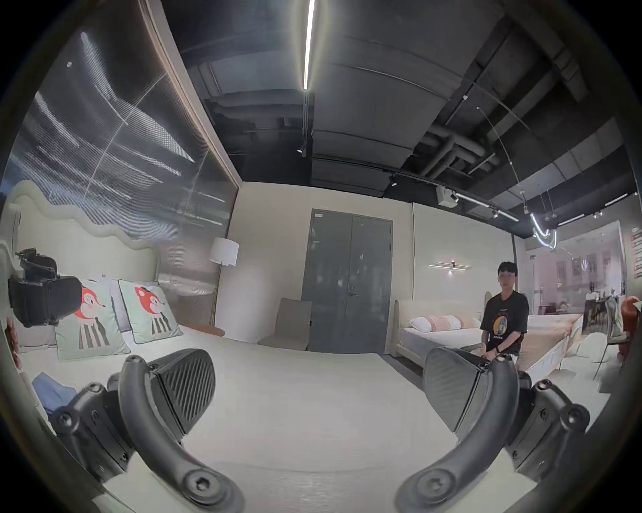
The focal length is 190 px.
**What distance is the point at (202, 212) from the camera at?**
~82.9 inches

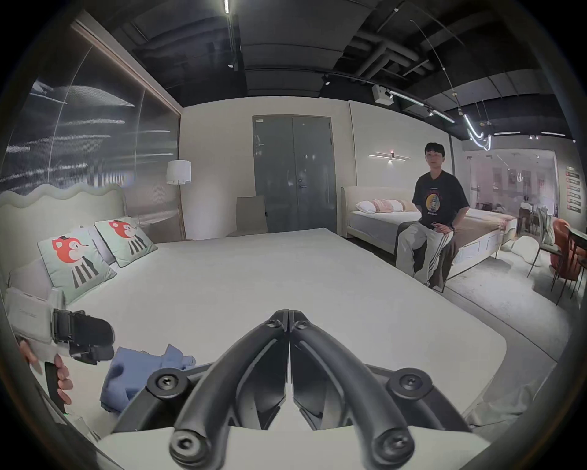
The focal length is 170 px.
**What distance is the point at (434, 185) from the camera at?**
~45.1 inches

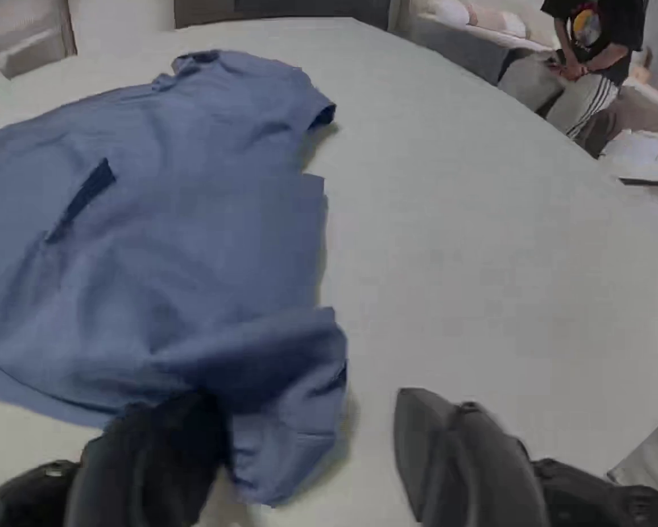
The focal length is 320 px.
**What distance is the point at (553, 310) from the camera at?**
~6.3 inches

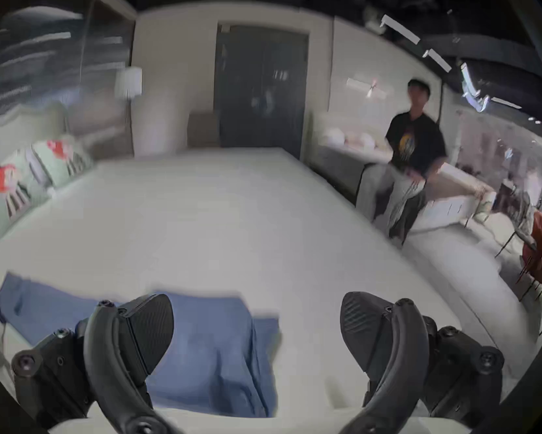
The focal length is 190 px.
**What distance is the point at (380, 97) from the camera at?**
~106.3 inches

